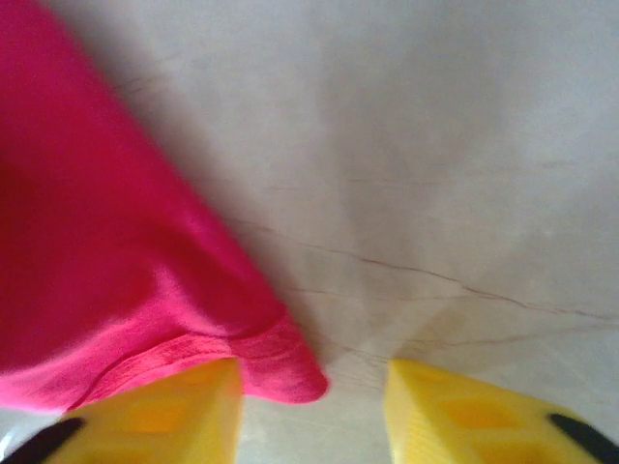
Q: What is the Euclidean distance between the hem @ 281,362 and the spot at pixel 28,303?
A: Just about 0.060 m.
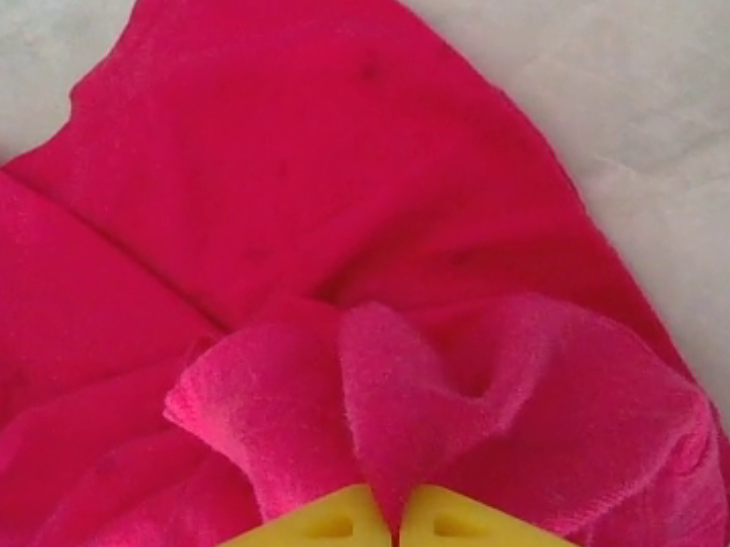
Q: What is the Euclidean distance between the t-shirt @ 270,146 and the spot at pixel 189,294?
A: Just about 0.067 m.
